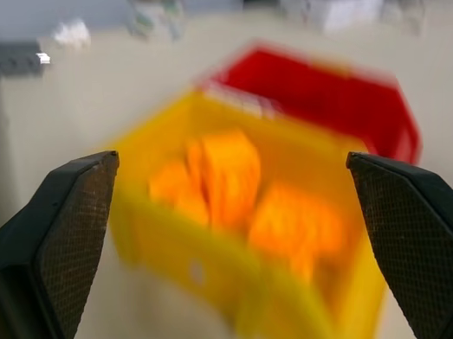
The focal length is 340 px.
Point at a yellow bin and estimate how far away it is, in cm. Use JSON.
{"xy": [268, 305], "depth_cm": 15.7}
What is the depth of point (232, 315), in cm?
18.8
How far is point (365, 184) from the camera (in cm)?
9.4
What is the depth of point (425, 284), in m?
0.067
